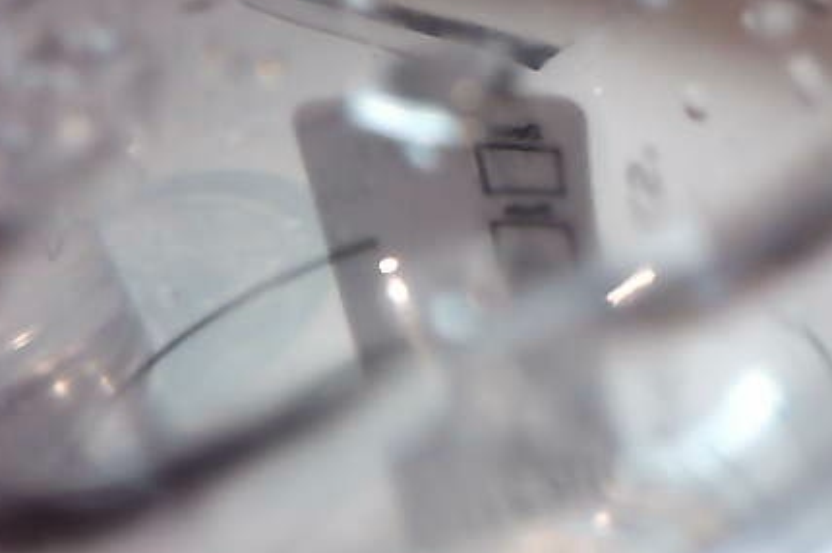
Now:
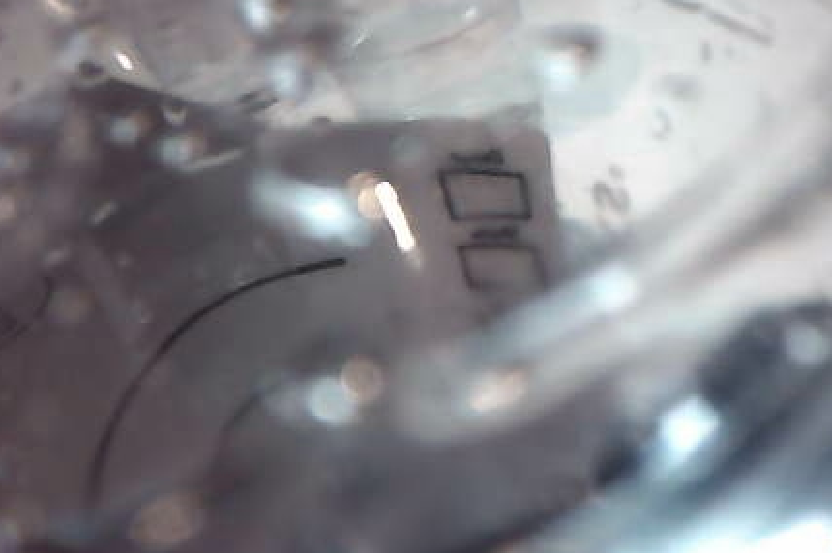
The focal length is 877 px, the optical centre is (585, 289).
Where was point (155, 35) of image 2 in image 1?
out of view
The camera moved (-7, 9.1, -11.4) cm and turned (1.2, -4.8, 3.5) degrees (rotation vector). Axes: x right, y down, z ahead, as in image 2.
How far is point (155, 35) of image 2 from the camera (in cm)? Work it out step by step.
Same point in image 1: out of view, so can't triangulate
Estimated depth ~ 36.5 cm
